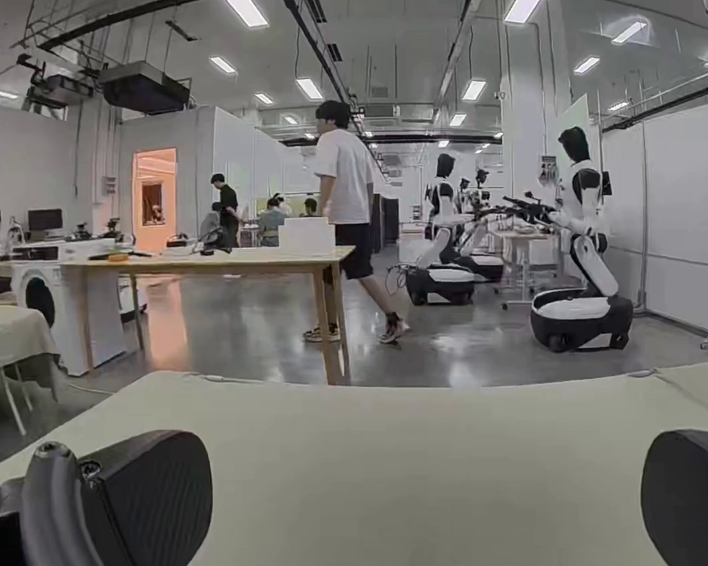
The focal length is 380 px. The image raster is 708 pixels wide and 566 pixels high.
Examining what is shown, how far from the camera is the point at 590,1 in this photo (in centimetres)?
456.0

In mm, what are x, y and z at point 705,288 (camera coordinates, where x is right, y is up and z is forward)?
(2561, -109, 1983)

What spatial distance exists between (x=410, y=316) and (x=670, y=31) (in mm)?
7766

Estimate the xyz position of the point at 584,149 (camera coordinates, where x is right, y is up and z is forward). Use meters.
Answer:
(1.557, 0.908, 2.156)

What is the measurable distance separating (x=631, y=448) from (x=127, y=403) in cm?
125.8

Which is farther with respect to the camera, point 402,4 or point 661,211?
point 402,4

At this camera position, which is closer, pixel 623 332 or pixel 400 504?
pixel 400 504

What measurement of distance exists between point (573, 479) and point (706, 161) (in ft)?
9.11

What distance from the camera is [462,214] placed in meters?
3.68

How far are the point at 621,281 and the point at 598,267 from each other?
1.30 meters

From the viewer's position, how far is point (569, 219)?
2071mm

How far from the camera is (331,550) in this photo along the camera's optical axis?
1.603ft

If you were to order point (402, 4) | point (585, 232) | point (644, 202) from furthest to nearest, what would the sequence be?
point (402, 4), point (644, 202), point (585, 232)

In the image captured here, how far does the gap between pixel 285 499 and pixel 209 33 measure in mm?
8516

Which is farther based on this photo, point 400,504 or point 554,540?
point 400,504

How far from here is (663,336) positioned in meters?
2.19

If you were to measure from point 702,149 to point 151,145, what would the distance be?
8.26 meters

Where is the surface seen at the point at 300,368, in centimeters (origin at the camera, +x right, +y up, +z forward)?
(-35.5, -55.8, 246.5)

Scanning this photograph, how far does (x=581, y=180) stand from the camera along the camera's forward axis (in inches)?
81.32

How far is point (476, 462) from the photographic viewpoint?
678 mm

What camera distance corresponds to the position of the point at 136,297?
2.62 meters

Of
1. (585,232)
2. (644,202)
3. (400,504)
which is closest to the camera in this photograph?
(400,504)

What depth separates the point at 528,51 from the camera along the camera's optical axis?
4909 mm
